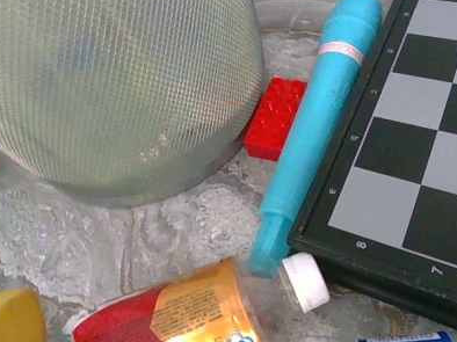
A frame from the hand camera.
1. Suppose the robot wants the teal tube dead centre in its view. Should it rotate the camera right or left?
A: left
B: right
B
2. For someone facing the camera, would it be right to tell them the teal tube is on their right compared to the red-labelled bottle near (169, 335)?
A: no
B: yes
A
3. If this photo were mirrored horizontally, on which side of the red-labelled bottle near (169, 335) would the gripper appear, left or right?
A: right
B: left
B
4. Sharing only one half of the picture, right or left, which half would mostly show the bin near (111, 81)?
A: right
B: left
B
